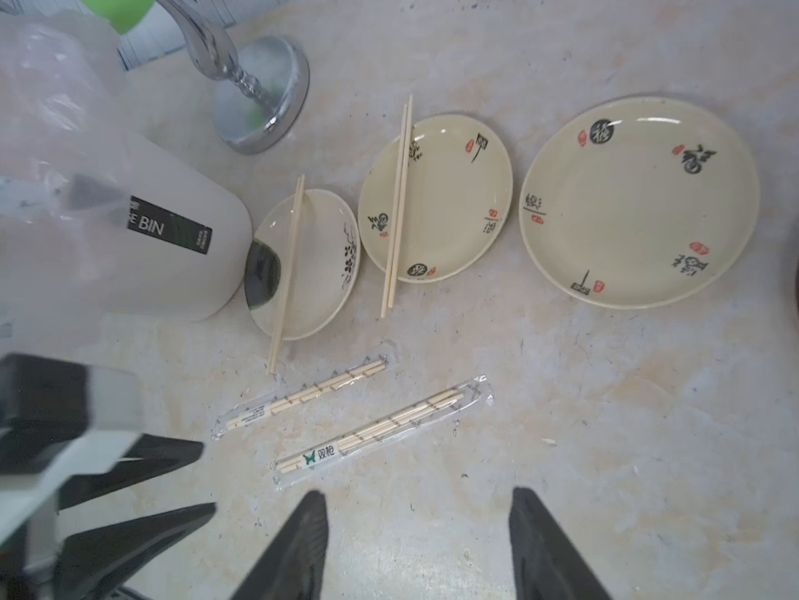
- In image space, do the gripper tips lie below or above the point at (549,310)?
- below
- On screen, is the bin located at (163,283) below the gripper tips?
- no
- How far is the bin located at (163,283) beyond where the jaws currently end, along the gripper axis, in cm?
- 25.5 centimetres
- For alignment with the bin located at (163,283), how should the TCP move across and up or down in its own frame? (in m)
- left 0.243 metres; down 0.076 metres
